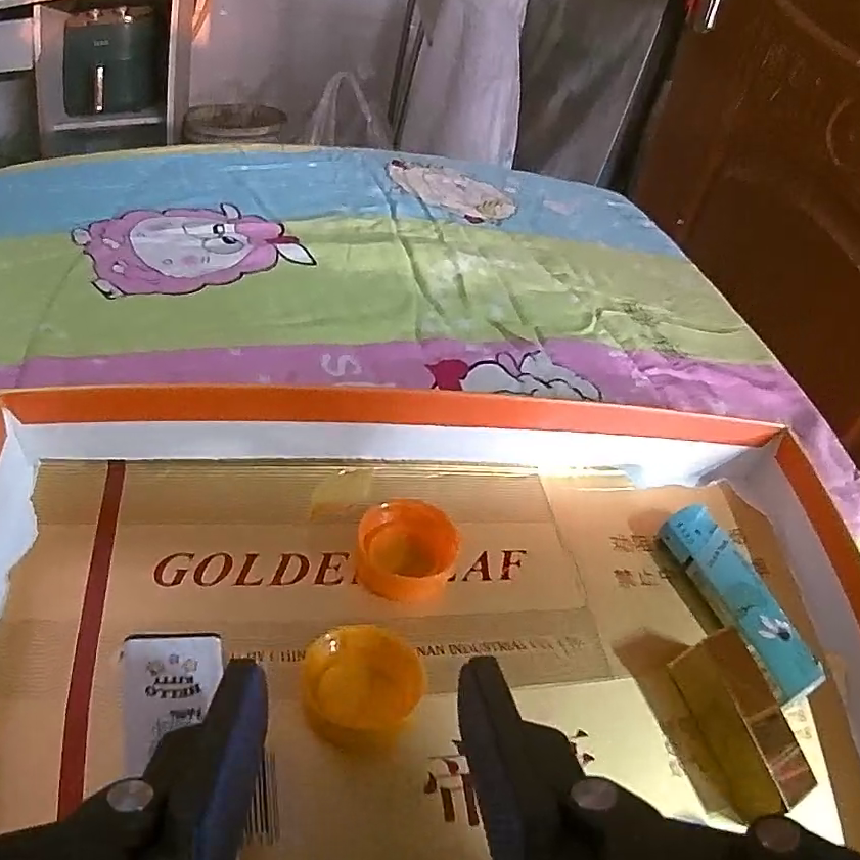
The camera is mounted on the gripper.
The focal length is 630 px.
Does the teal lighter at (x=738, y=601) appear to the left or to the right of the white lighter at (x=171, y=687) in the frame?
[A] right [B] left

A

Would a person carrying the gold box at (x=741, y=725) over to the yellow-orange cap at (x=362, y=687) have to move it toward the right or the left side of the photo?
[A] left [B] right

A

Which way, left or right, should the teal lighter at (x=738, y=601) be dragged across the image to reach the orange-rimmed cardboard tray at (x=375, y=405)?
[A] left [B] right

A

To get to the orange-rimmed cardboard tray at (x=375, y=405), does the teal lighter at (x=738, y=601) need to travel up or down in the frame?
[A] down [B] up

B

